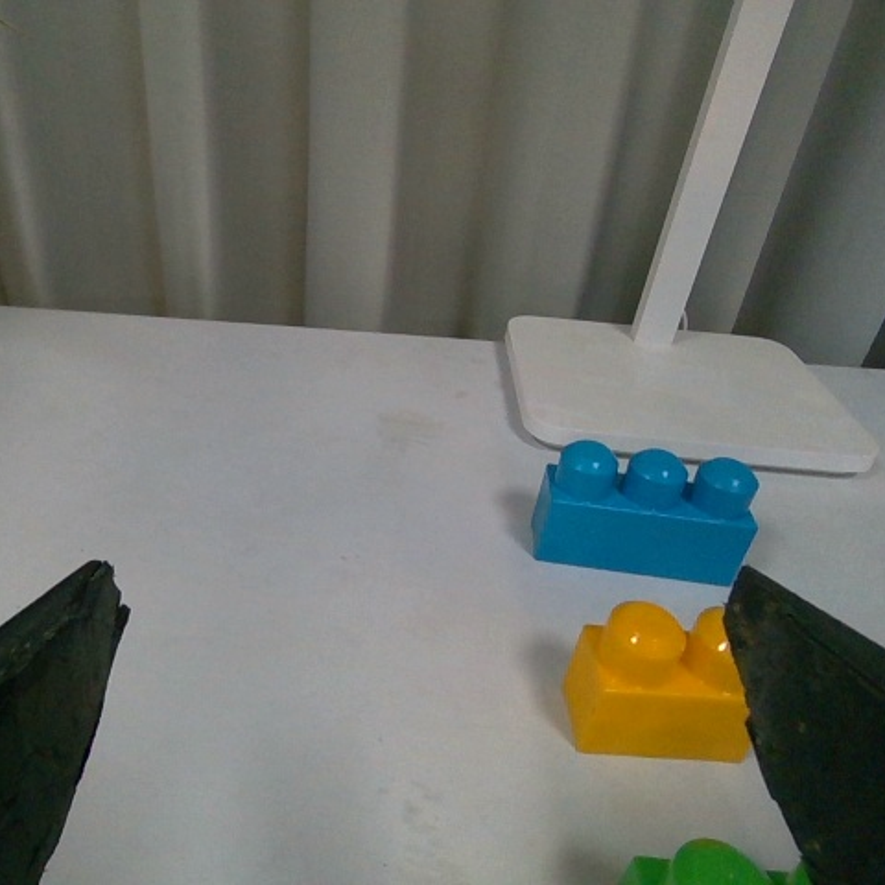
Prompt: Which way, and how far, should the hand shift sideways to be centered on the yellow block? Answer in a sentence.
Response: Lining my fingers up with the yellow block takes a sideways move of 9.6cm right.

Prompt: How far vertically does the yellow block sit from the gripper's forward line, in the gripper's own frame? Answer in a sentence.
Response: To bring the jaws onto the yellow block vertically in the wrist view, the gripper should travel 13.1cm down.

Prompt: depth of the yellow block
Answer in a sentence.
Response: In this image, the depth of the yellow block is roughly 25.3cm.

